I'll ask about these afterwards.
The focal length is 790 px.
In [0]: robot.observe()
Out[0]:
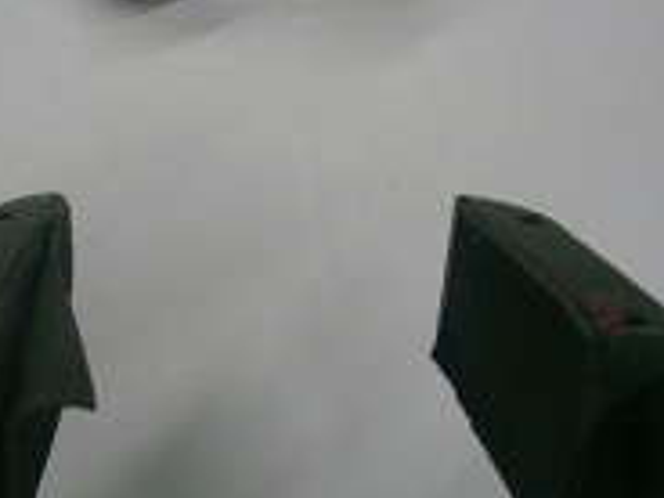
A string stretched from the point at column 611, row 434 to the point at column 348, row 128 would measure 11 centimeters.
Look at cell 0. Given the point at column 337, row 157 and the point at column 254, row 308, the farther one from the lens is the point at column 337, row 157.
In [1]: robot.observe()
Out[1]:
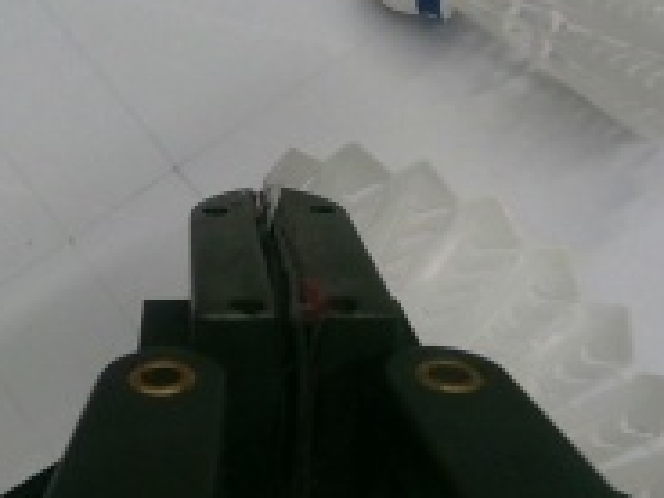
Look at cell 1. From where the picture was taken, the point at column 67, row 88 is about 19 centimeters away.
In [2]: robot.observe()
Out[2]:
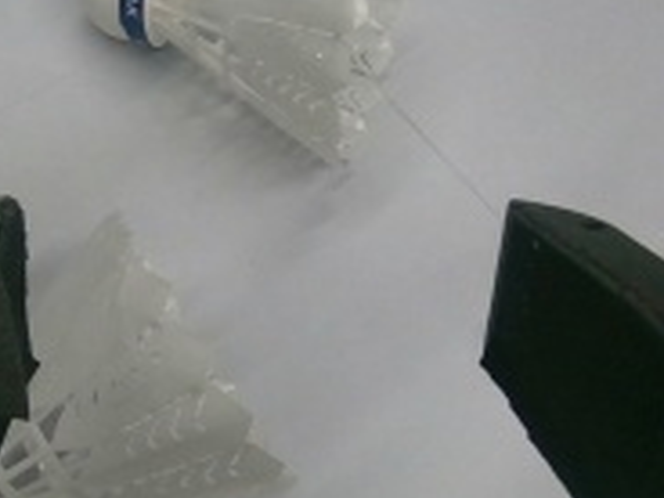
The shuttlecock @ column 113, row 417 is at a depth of 12 centimeters.
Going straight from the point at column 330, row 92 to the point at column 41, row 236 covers 8 centimeters.
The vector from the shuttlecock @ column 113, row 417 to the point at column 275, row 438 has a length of 6 centimeters.
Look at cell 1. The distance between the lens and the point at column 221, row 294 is 9 centimeters.
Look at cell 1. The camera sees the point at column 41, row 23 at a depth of 20 centimeters.
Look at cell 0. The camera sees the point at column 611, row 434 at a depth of 8 centimeters.
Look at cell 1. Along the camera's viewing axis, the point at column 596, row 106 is 21 centimeters out.
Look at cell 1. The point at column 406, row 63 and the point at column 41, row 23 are 9 centimeters apart.
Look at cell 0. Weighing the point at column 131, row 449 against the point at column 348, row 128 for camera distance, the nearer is the point at column 131, row 449.
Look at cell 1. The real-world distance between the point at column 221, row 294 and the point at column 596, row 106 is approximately 14 centimeters.
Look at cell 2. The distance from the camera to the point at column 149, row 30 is 19 centimeters.
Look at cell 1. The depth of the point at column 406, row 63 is 20 centimeters.
